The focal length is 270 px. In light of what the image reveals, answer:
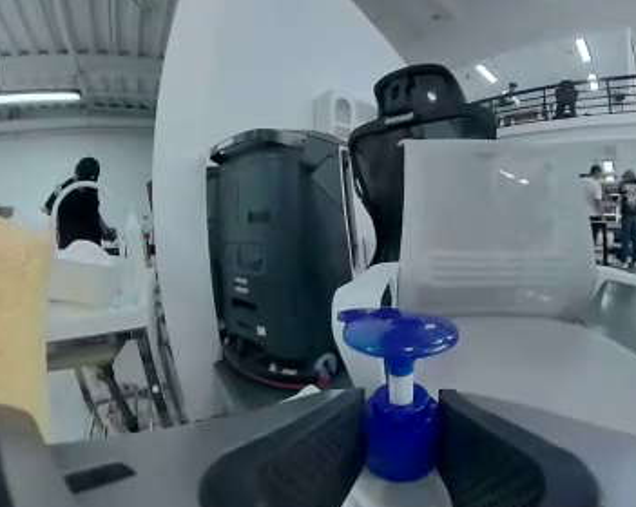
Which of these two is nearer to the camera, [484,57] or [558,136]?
[558,136]

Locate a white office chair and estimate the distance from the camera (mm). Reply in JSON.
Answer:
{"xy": [497, 248], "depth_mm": 517}

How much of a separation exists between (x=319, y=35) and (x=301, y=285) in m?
2.654

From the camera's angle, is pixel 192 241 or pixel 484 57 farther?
pixel 484 57

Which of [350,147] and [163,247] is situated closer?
[350,147]

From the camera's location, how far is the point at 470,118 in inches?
24.19

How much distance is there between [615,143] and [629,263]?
2.218 m

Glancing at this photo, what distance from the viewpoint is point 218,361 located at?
1441mm

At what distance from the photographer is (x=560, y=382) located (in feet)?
0.874

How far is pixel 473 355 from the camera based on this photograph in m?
0.392

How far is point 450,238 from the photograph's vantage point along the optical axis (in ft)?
1.786

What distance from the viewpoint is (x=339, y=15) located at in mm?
2492

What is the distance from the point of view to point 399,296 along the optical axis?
56.2 cm

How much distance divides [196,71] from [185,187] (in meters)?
0.567

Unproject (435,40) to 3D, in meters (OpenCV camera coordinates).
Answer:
(2.352, -4.918, 4.918)

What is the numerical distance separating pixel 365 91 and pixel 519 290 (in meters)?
2.940

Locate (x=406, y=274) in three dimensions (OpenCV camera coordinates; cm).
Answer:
(18.2, 4.4, 54.7)

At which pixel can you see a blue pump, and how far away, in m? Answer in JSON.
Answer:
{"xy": [399, 337], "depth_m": 0.085}

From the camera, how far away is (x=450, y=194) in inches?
22.25
